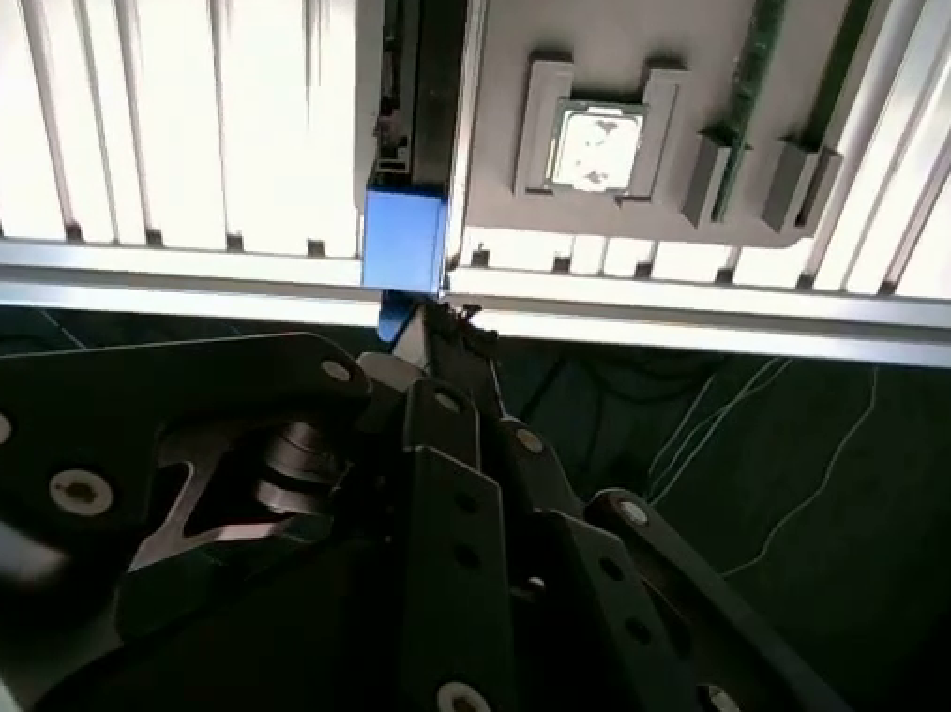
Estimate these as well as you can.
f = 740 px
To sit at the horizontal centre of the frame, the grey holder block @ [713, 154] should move left.
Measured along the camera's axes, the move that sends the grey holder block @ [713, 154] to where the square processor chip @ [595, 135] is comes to 48 mm left, 9 mm up and 4 mm forward.
